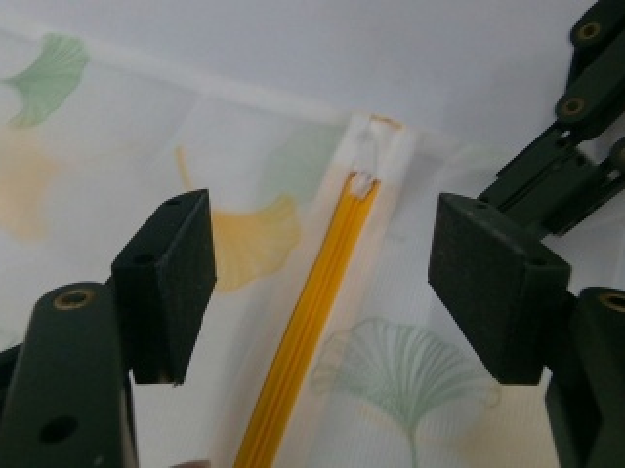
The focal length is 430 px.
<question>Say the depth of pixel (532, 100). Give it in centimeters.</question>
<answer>Approx. 18.6 cm.</answer>
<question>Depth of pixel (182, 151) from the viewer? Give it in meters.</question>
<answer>Approx. 0.165 m.</answer>
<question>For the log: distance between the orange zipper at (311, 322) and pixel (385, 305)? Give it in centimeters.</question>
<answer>Approx. 2.6 cm.</answer>
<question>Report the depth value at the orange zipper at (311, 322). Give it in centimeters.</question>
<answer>Approx. 13.9 cm.</answer>
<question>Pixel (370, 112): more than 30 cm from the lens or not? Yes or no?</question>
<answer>No.</answer>
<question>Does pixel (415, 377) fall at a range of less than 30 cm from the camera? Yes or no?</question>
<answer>Yes.</answer>
